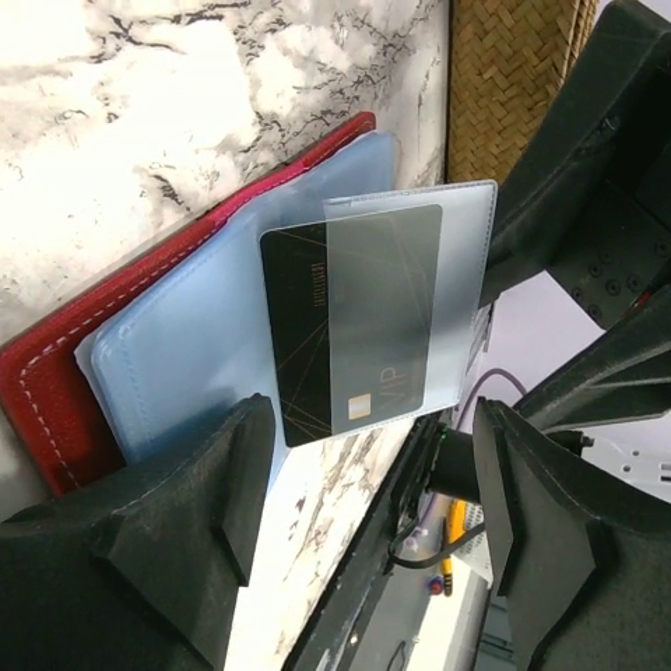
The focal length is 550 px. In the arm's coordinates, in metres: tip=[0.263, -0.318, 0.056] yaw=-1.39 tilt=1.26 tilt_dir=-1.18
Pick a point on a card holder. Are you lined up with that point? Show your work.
Card holder: pixel (37, 380)
Going straight down, the gripper lands at: (257, 383)
Gap right in the image ≈ -0.053 m
Gap up in the image ≈ 0.046 m
Image right, in the arm's axes = (cos(yaw), sin(yaw)) = (cos(-1.39), sin(-1.39)) = (0.180, -0.984)
Image up, in the arm's axes = (-sin(yaw), cos(yaw)) = (0.984, 0.180)
Move = gap right · image right + gap up · image up = -0.053 · (0.180, -0.984) + 0.046 · (0.984, 0.180) = (0.036, 0.060) m
Target = tip + move = (0.263, -0.318) + (0.036, 0.060) = (0.299, -0.258) m
Distance to move = √(0.036² + 0.060²) = 0.070 m
Lined up (within 0.02 m)? 0.070 ≥ 0.02, so no
